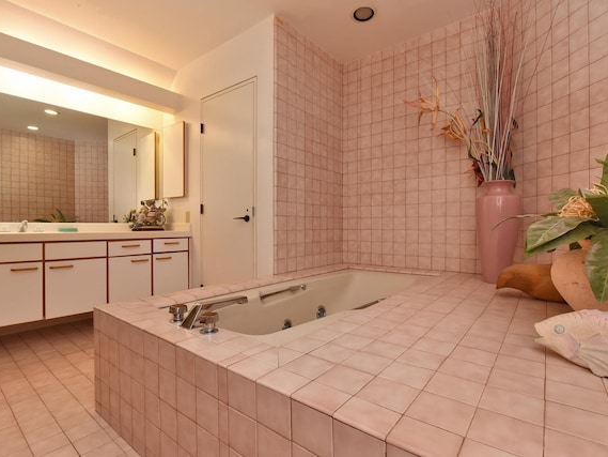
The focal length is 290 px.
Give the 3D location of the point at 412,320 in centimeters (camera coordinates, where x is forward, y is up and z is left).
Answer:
(109, -35, -42)

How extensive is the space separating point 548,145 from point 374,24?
4.93 feet

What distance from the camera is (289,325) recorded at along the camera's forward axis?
179 cm

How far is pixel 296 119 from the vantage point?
2.29 metres

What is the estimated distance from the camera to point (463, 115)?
2.12 meters

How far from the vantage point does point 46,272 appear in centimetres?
202

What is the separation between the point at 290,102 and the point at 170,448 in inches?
83.7

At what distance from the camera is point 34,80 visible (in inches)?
95.1

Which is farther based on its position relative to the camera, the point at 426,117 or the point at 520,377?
the point at 426,117

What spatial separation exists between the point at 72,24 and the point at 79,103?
62 centimetres

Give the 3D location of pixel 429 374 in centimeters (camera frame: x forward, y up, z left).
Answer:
(68, -35, -30)

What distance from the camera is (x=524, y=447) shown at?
439 millimetres

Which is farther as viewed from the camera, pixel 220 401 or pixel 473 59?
pixel 473 59

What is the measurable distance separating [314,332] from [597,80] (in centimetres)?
174

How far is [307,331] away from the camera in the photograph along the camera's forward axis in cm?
112

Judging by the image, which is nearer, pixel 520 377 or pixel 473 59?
pixel 520 377

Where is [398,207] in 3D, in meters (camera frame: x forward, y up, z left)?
(2.44, 0.18, -0.81)

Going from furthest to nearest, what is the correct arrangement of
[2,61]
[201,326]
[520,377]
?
1. [2,61]
2. [201,326]
3. [520,377]

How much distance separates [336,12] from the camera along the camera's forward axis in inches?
81.5

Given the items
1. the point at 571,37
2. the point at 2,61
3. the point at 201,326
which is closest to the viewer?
the point at 201,326

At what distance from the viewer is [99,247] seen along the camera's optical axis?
2246 mm

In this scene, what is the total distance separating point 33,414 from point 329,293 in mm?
1636

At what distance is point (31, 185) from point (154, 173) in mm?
911
